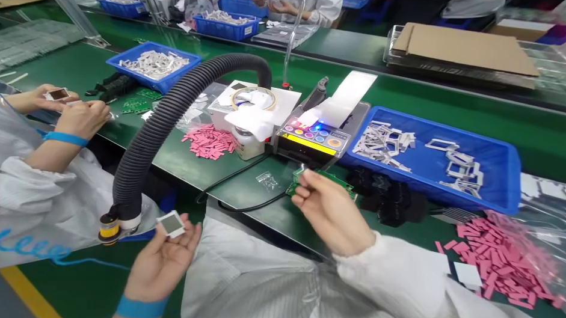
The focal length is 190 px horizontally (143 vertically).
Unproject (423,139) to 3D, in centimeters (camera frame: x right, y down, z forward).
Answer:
(29.9, -6.4, 47.2)

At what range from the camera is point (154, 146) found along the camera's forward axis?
16.8 centimetres

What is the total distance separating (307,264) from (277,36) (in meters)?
0.945

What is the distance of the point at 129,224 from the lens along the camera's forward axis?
0.766ft

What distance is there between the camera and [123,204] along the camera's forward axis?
19.8 centimetres

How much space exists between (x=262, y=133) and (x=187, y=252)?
0.269 metres

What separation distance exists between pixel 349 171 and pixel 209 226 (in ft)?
1.230

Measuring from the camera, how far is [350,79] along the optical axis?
0.768 feet

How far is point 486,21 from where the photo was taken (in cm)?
245.7

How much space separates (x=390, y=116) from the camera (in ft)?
1.472

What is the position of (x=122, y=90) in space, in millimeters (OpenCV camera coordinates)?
(-470, -264, 440)

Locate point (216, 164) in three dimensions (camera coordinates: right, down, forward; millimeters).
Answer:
(-144, 14, 388)

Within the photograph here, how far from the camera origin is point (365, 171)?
0.401 meters

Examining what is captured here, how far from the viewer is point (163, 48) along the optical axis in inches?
19.24

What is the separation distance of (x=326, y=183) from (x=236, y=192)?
0.183m

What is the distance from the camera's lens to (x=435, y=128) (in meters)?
0.441

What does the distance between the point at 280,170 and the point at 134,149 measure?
0.281 m

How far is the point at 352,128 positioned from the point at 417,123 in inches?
8.71
